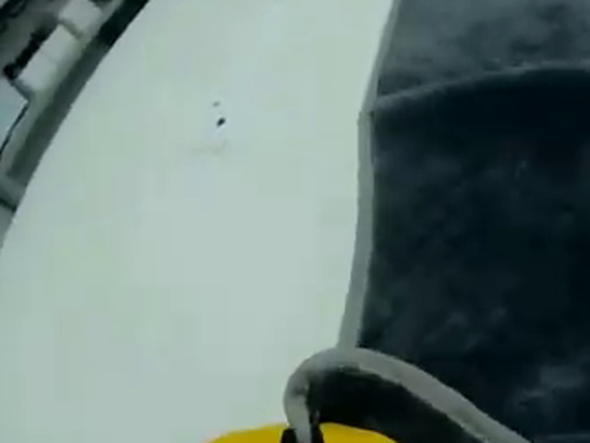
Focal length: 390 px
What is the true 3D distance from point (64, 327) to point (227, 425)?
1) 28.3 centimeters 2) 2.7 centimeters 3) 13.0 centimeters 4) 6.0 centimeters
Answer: 1) 28.3 centimeters
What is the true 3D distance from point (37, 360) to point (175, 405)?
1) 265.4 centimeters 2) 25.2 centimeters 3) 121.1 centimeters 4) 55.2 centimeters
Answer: 2) 25.2 centimeters
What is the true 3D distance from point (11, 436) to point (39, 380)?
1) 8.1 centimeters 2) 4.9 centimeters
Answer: 1) 8.1 centimeters
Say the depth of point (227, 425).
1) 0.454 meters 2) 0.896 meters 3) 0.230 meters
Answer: 3) 0.230 meters
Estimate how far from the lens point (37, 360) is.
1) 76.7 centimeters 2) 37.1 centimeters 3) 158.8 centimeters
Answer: 2) 37.1 centimeters
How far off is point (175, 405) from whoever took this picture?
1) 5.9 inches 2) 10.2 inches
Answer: 2) 10.2 inches
